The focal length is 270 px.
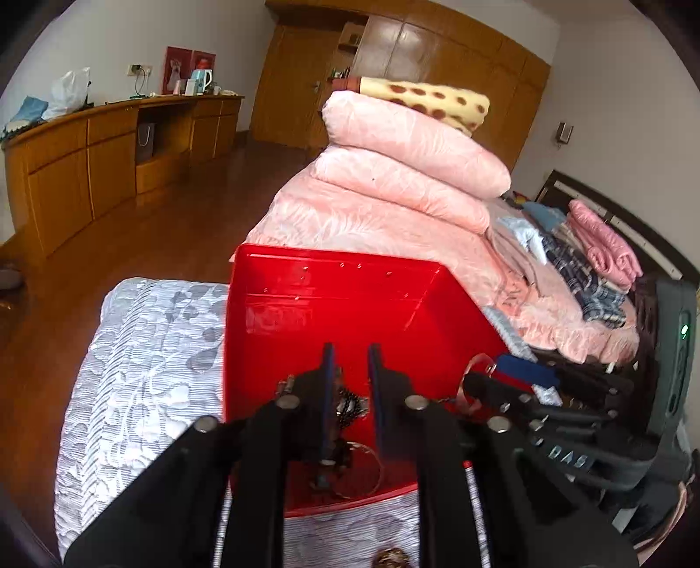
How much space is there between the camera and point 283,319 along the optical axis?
0.900 ft

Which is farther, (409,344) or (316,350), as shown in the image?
(409,344)

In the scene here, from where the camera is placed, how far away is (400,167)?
770 millimetres

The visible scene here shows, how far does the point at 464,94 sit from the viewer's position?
2.200 feet

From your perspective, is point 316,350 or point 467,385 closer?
point 467,385

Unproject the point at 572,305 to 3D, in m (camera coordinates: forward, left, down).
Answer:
(0.766, -0.839, 0.070)

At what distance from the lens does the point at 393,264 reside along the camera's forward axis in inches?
12.34

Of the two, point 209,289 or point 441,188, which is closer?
point 209,289

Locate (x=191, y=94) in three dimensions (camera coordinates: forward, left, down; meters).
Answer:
(1.332, 1.186, -1.425)

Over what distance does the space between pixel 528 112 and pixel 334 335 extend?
150.21 inches

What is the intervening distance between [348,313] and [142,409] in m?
0.237

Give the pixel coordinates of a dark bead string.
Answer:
[350, 404]

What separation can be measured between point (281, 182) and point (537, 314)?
1971 millimetres

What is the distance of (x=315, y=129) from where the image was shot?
320.7 centimetres

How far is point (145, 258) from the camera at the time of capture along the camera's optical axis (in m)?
0.918

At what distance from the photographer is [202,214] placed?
51.82 inches

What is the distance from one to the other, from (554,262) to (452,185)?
653 millimetres

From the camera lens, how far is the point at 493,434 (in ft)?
0.196
